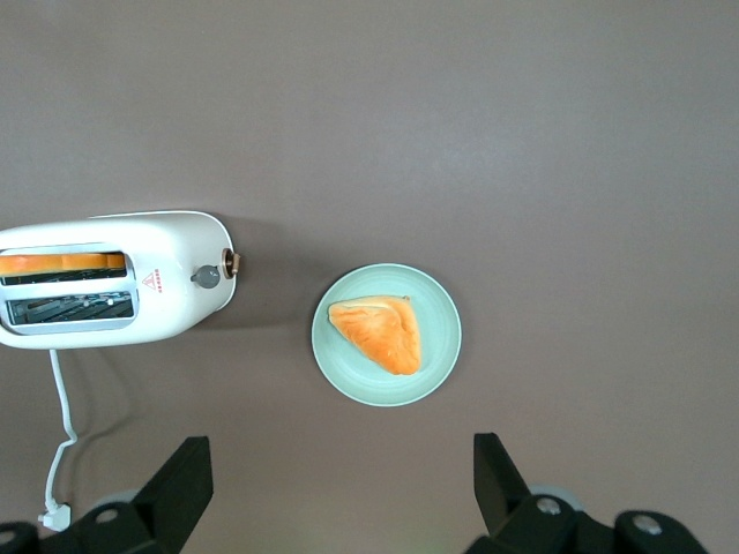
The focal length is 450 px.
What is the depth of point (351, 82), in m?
0.56
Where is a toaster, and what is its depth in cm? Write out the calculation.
Position in the image: (127, 277)
Opposite edges: (112, 215), (123, 345)
Apparent size = sqrt((123 - 112)**2 + (345 - 215)**2) = 130 px
Real size ~ 13.3 cm
Distance from the camera = focal length * real size / apparent size = 450 * 13.3 / 130 = 46.0 cm
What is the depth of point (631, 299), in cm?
61.2
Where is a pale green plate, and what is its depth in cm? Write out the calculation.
Position in the image: (344, 366)
Opposite edges: (312, 334), (461, 334)
Apparent size = 461 - 312 = 149 px
Real size ~ 20.2 cm
Distance from the camera = focal length * real size / apparent size = 450 * 20.2 / 149 = 61.0 cm
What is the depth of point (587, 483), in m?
0.66
